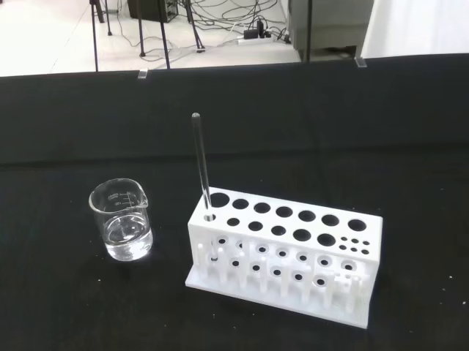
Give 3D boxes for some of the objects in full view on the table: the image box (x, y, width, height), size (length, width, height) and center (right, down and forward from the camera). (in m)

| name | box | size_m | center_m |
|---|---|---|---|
| white test tube rack | [185, 187, 198, 141] | [0.225, 0.097, 0.089] | [0.058, 0.099, 0.563] |
| glass beaker | [89, 178, 64, 83] | [0.068, 0.067, 0.098] | [-0.150, 0.061, 0.610] |

